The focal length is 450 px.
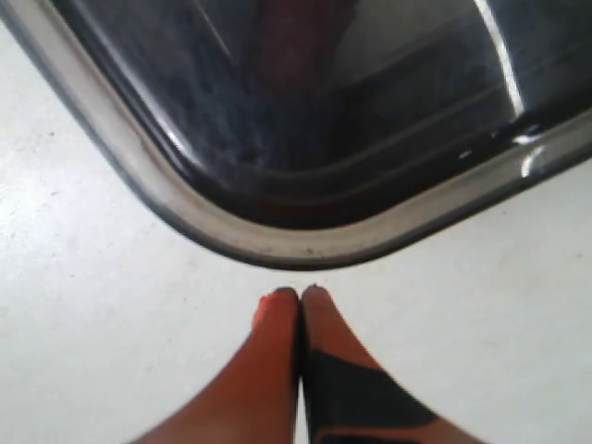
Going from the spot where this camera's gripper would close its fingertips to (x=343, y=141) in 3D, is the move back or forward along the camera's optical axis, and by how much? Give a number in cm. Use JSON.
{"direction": "forward", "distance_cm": 4.6}

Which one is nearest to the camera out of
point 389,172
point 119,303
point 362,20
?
point 362,20

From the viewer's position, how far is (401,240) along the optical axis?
181 millimetres

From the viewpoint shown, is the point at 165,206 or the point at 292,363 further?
the point at 165,206

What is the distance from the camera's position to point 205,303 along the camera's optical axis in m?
0.193

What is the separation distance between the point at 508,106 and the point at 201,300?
140 mm

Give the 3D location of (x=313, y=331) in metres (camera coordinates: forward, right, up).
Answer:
(0.092, 0.004, -0.026)

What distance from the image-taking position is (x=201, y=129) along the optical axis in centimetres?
16.5

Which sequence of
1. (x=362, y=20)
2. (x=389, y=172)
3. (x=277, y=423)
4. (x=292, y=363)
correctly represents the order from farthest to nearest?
(x=389, y=172), (x=362, y=20), (x=292, y=363), (x=277, y=423)

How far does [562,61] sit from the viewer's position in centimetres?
15.7

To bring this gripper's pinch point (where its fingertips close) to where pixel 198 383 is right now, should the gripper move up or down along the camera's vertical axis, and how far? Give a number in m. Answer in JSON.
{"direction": "down", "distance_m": 0.051}

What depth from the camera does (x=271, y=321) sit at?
3.78 inches

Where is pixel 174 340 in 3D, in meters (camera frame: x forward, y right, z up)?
(0.199, -0.053, -0.061)

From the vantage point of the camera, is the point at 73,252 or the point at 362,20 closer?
the point at 362,20

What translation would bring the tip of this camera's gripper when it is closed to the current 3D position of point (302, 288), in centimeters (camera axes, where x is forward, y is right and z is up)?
(7.0, 0.2, -0.4)

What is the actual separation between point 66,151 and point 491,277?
17.3cm

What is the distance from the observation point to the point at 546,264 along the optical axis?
18.7 centimetres

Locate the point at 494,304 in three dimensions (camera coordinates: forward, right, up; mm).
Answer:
(194, 84, -44)

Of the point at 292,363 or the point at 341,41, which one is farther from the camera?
the point at 341,41

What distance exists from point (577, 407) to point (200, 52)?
0.751 ft

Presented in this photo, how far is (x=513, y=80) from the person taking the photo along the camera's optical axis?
159 mm

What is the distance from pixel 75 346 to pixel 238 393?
159 mm

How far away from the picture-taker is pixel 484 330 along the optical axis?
199mm

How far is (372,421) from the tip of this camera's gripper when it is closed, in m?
0.057

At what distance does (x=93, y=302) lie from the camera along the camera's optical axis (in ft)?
0.629

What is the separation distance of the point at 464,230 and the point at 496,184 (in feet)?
0.072

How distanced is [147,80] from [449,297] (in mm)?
146
